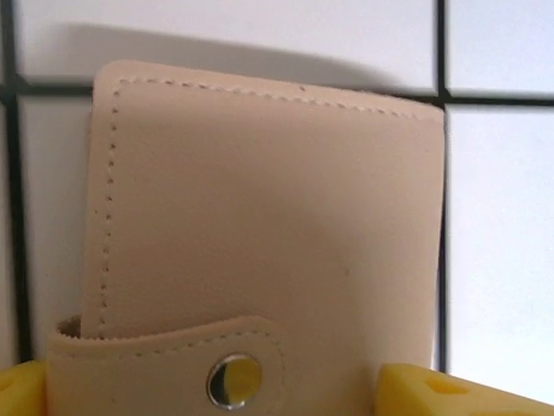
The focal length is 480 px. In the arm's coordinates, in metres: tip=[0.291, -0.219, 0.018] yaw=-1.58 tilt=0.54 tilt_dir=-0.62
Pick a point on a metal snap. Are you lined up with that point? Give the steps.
Metal snap: pixel (234, 381)
Spot straight below the gripper: (221, 385)
Offset right in the image ≈ -0.002 m
Offset up in the image ≈ 0.005 m
Image right, in the arm's axes = (cos(yaw), sin(yaw)) = (cos(-1.58), sin(-1.58)) = (-0.009, -1.000)
Image up, in the arm's axes = (-sin(yaw), cos(yaw)) = (1.000, -0.009)
Move = offset right · image right + offset up · image up = -0.002 · (-0.009, -1.000) + 0.005 · (1.000, -0.009) = (0.005, 0.002) m
Target = tip + move = (0.291, -0.219) + (0.005, 0.002) = (0.296, -0.217) m
Distance to move = √(0.005² + 0.002²) = 0.005 m
Lined up (within 0.02 m)? 0.005 < 0.02, so yes
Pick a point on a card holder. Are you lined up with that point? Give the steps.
Card holder: pixel (265, 233)
Spot straight below the gripper: (221, 385)
Offset right in the image ≈ 0.005 m
Offset up in the image ≈ 0.030 m
Image right, in the arm's axes = (cos(yaw), sin(yaw)) = (cos(-1.58), sin(-1.58)) = (-0.009, -1.000)
Image up, in the arm's axes = (-sin(yaw), cos(yaw)) = (1.000, -0.009)
Move = offset right · image right + offset up · image up = 0.005 · (-0.009, -1.000) + 0.030 · (1.000, -0.009) = (0.030, -0.005) m
Target = tip + move = (0.291, -0.219) + (0.030, -0.005) = (0.321, -0.224) m
Distance to move = √(0.030² + (-0.005)²) = 0.030 m
Lined up (within 0.02 m)? 0.030 ≥ 0.02, so no
